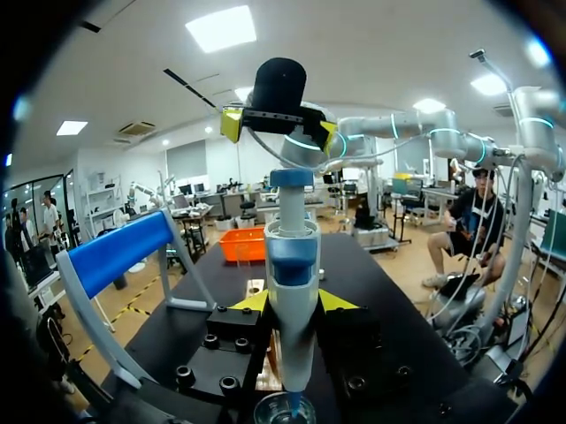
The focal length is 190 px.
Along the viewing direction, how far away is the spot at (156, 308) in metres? Roughly 0.39 m.
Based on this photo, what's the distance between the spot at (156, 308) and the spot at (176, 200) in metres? Roughly 2.08 m.
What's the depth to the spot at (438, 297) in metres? Roughly 0.85 m.
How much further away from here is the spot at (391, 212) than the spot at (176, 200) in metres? Roughly 2.31 m.
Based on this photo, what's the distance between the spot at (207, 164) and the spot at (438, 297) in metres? Roughly 6.04 m.
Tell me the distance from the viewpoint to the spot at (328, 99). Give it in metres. Roughly 3.27 m.
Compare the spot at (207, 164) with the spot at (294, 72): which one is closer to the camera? The spot at (294, 72).
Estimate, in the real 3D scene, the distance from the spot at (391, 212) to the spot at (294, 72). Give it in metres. Roughly 4.92 m.
